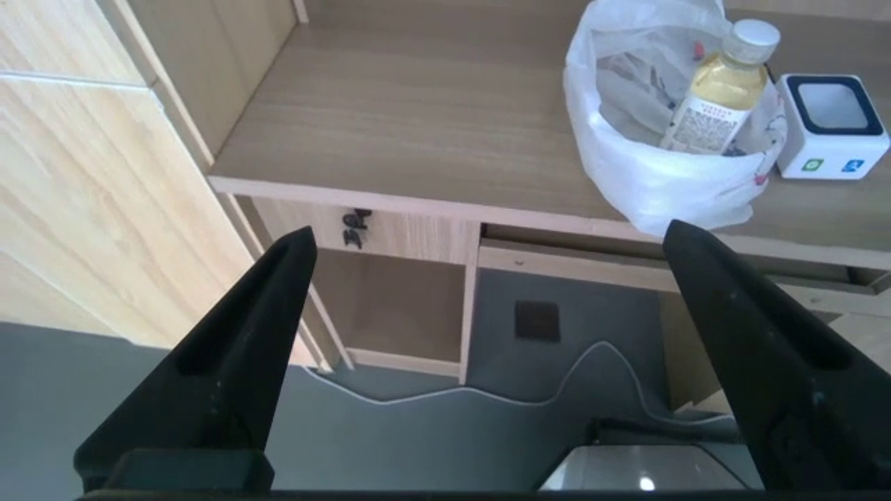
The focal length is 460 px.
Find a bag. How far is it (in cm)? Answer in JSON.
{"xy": [642, 39], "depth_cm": 60.8}
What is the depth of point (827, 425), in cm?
7.4
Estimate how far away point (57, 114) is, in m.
0.484
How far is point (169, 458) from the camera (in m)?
0.065
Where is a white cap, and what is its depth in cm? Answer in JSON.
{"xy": [753, 39], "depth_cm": 38.0}
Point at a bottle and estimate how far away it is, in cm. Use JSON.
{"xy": [728, 84], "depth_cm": 40.4}
